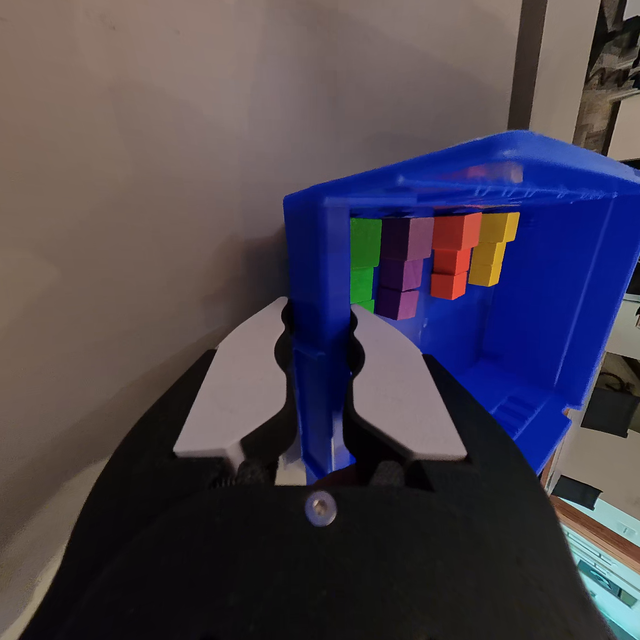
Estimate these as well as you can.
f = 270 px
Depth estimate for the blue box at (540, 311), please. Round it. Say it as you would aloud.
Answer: twenty-seven centimetres
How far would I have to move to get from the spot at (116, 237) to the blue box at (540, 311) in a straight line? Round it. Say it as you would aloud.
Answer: thirty-four centimetres
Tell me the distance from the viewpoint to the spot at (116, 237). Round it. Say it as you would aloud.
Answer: ten centimetres
